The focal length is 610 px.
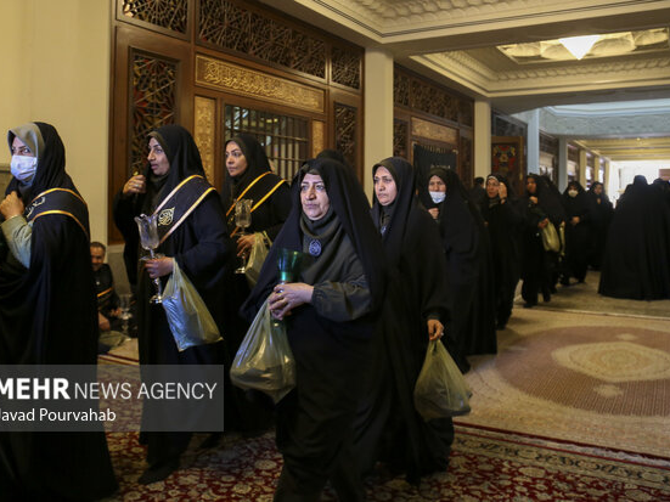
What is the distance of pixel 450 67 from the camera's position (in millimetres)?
9638

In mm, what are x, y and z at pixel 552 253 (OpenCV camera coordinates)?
(2553, 28, 7174)

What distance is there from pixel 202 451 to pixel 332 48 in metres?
5.83

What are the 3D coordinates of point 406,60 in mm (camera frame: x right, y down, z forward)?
(1021, -2717, 8687)

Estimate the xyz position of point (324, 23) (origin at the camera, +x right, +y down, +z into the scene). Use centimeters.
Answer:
(-13, -261, 699)

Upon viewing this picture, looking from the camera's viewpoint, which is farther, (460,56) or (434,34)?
(460,56)

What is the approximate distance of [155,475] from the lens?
8.07 feet

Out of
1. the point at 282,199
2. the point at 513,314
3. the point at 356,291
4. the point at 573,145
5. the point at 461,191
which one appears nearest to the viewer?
the point at 356,291

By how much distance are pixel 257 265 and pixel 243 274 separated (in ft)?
0.32

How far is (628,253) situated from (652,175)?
2523 centimetres

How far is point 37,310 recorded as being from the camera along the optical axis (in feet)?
6.99

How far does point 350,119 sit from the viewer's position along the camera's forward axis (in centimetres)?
792

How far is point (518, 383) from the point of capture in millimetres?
4005

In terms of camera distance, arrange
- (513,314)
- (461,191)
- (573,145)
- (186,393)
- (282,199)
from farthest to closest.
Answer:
(573,145), (513,314), (461,191), (282,199), (186,393)

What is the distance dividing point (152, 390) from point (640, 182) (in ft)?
23.2

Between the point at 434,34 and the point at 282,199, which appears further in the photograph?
the point at 434,34

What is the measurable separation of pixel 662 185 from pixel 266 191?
7023mm

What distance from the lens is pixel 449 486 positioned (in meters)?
2.46

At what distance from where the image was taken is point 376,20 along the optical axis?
24.7ft

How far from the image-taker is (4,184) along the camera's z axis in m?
4.42

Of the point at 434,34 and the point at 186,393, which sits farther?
the point at 434,34

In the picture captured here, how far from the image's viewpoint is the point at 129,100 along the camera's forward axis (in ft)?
16.5

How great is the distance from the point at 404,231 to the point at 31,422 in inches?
63.7
